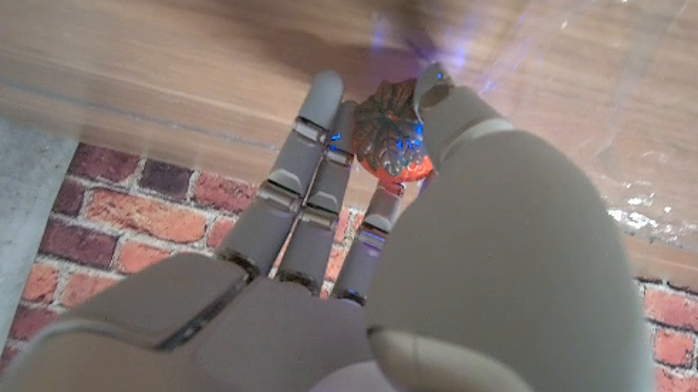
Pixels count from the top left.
When point [660, 227] and point [627, 105] are compared by distance to the camera, the closer is point [627, 105].
In this photo, of point [68, 101] and point [142, 17], the one closer to the camera is point [142, 17].
The nearer to the camera, of point [286, 27] and point [690, 335], is point [286, 27].
Looking through the camera, point [555, 132] is about 16.7 centimetres away.
